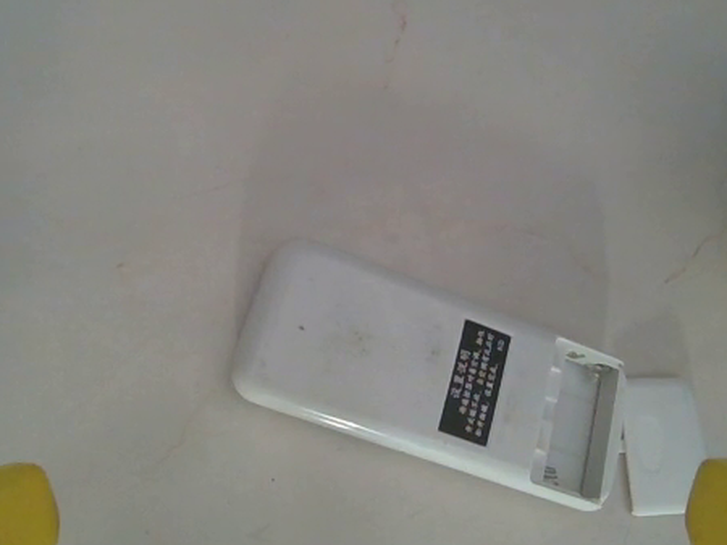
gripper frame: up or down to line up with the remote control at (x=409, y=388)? down
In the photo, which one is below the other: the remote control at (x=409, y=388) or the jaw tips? the jaw tips
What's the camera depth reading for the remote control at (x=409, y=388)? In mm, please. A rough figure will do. 195 mm
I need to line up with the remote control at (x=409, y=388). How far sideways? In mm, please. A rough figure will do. 13 mm to the right
